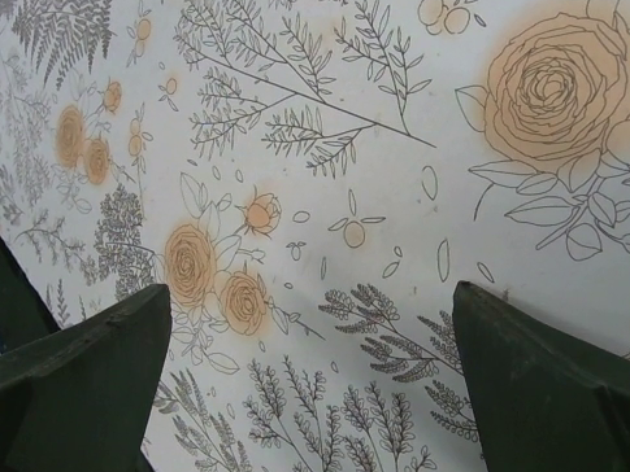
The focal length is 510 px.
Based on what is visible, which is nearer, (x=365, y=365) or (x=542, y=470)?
(x=542, y=470)

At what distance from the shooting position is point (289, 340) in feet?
0.65

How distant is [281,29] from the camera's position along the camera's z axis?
0.660ft

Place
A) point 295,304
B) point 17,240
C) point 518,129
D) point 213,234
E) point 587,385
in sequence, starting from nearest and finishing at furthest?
point 587,385, point 518,129, point 295,304, point 213,234, point 17,240

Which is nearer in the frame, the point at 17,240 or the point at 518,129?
the point at 518,129

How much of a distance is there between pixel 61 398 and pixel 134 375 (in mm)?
33

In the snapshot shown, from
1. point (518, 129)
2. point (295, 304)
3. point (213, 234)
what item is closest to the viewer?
point (518, 129)

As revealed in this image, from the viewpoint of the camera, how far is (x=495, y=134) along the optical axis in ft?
0.48

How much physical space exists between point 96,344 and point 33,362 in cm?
1.3

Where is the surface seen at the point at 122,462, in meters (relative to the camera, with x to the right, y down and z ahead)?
(-0.042, 0.050, 0.112)

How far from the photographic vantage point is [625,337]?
125 mm

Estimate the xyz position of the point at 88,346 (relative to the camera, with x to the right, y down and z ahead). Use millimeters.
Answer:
(-43, 21, 96)

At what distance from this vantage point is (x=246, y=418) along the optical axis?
0.709 feet

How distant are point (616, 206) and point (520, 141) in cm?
3.0

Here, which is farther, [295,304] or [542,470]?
[295,304]

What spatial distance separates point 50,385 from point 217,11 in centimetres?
19.1

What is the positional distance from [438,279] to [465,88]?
0.06 metres

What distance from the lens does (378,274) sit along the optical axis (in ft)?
0.57

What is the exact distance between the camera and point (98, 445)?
100 millimetres

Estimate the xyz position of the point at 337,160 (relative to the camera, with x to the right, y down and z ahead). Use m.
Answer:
(0.008, -0.027, 0.183)

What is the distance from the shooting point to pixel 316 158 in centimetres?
19.0

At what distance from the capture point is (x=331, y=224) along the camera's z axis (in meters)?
0.18

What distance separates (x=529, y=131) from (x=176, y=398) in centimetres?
19.9
